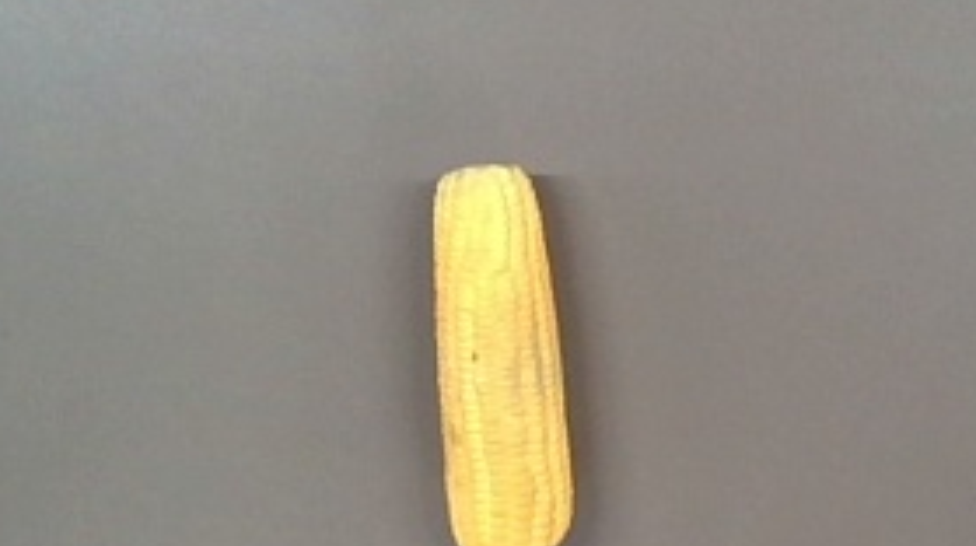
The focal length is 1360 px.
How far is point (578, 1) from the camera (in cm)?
53.2
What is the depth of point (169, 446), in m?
0.567
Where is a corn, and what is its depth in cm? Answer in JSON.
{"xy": [505, 425], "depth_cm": 51.6}
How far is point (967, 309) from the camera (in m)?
0.548
